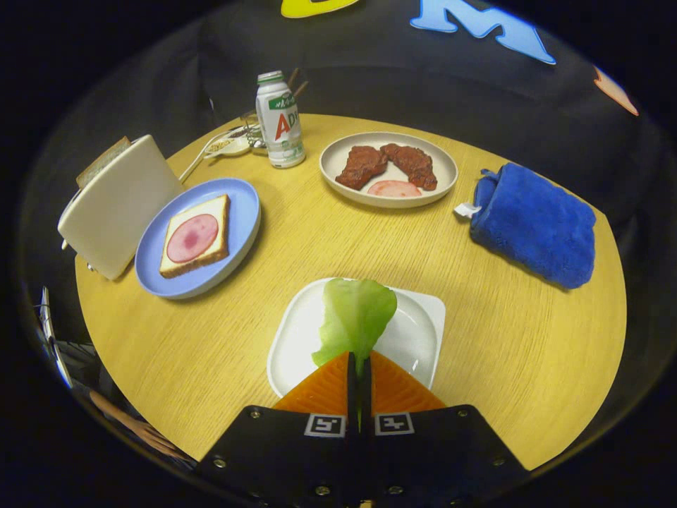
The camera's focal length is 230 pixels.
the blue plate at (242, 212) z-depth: 29.3 cm.
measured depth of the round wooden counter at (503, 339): 16.7 cm.
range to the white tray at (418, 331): 17.8 cm.
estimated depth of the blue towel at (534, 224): 18.4 cm.
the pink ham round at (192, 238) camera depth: 25.9 cm.
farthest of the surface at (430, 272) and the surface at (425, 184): The surface at (425, 184).
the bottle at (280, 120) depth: 27.7 cm.
